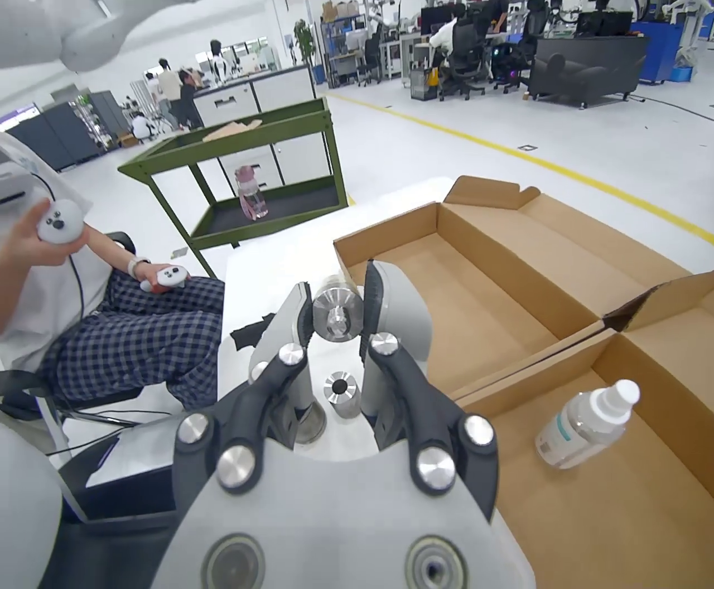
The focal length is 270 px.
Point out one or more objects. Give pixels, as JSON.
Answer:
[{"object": "silver metal cylinder", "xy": [337, 319]}]

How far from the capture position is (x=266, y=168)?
1.822 metres

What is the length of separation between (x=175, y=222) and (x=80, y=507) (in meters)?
0.867

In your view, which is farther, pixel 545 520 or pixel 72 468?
pixel 72 468

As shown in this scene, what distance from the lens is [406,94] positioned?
14.277 ft

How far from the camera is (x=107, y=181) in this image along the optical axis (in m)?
3.744

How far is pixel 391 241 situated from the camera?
0.503m

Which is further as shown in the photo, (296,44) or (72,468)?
(296,44)

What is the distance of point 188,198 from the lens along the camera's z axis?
2.789 metres

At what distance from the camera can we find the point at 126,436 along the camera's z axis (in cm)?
60.9

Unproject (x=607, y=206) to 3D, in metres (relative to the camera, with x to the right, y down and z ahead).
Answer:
(1.520, -0.442, 1.420)

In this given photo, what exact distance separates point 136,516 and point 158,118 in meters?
5.871

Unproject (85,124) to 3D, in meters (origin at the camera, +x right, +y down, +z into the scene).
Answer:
(-4.140, -2.541, 3.977)

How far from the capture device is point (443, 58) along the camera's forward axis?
3516mm

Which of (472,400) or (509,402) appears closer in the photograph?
(472,400)

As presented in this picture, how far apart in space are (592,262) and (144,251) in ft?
8.537

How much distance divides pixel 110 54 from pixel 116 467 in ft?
2.626

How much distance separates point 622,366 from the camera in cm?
24.7
